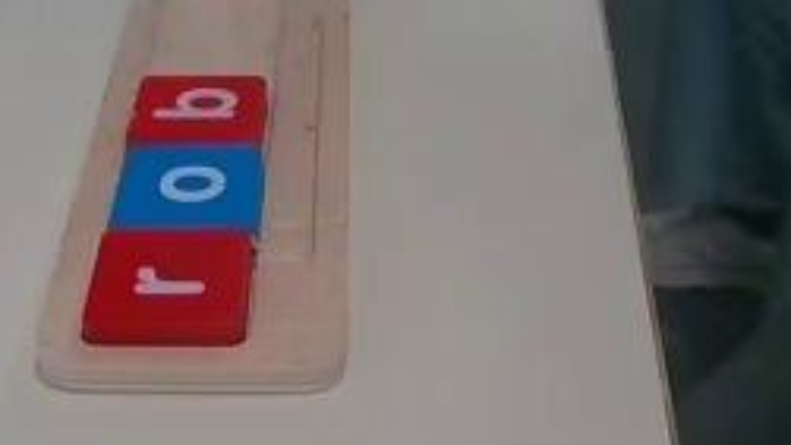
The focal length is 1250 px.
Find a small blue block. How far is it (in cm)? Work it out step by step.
Position in the image: (171, 187)
Opposite edges: (122, 186), (263, 189)
Size in the image = sqrt((263 - 122)^2 + (189 - 186)^2) = 141 px
True size ≈ 2.9 cm
Distance from the camera = focal length * true size / size in the image = 1250 * 2.9 / 141 = 25.7 cm
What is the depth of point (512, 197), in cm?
25.9
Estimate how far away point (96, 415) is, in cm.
21.6
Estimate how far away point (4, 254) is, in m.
0.250
